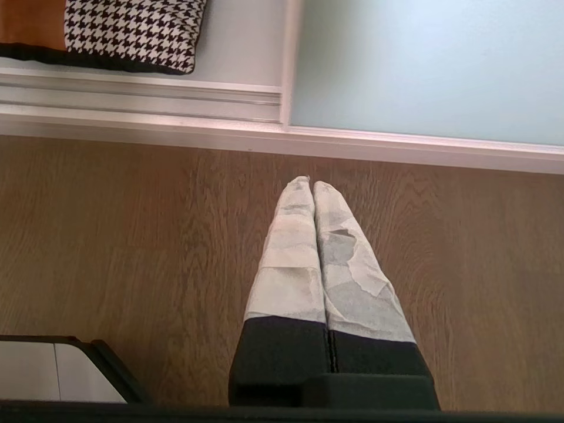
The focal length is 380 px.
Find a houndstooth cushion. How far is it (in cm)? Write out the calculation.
Position in the image: (144, 31)
Opposite edges: (64, 37), (197, 37)
Size in the image = 197 - 64 = 133 px
True size ≈ 23.9 cm
Depth = focal length * true size / size in the image = 380 * 23.9 / 133 = 68.3 cm
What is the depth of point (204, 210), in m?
0.773
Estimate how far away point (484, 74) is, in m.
0.587
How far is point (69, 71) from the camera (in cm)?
77.4
